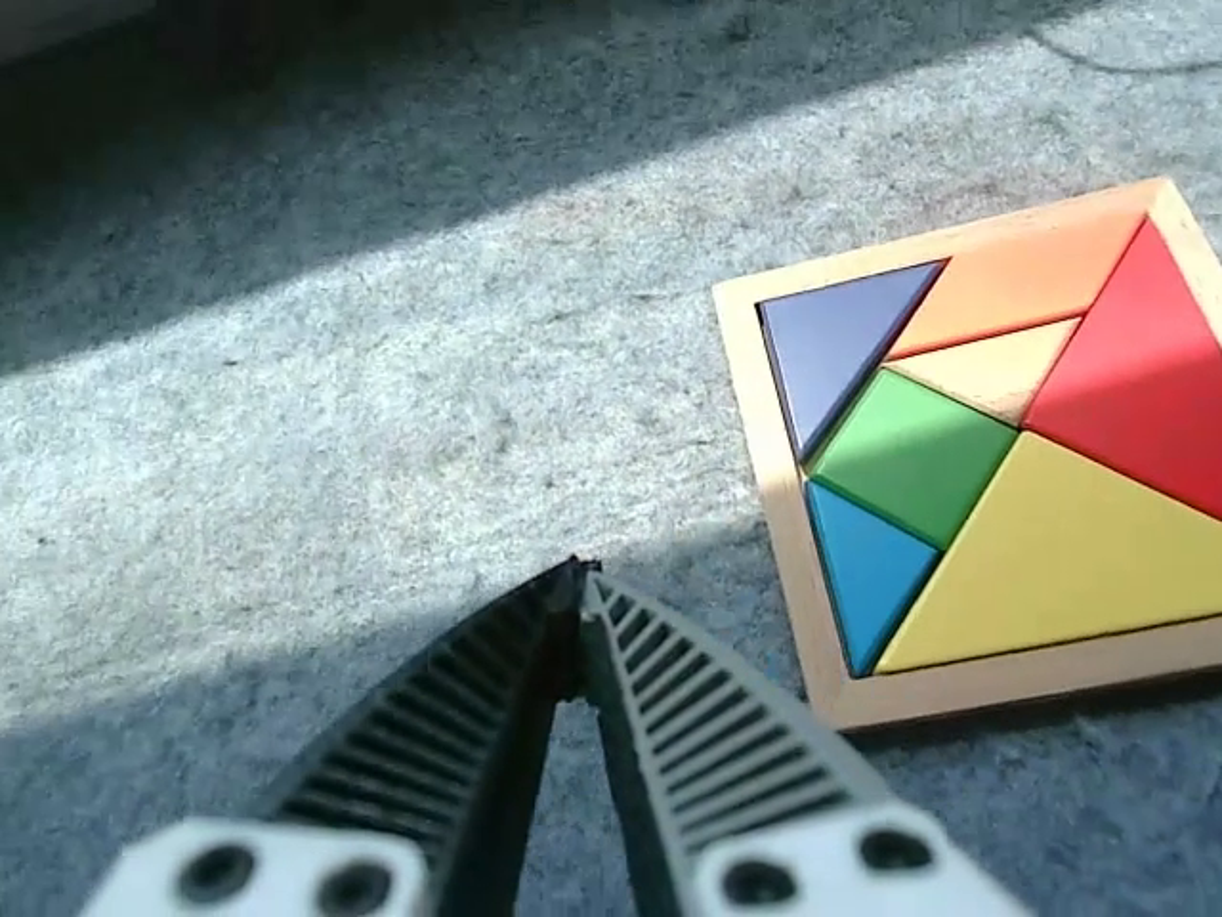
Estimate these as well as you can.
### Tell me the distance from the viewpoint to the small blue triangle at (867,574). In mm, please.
Around 200 millimeters.

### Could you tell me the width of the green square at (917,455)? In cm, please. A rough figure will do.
Around 4 centimeters.

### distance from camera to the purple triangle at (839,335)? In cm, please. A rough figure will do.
Around 23 centimeters.

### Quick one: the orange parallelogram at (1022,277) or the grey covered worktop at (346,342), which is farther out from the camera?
The grey covered worktop.

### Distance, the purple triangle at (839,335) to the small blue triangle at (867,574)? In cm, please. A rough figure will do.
Around 7 centimeters.

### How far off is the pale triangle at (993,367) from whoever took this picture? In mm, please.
Around 217 millimeters.

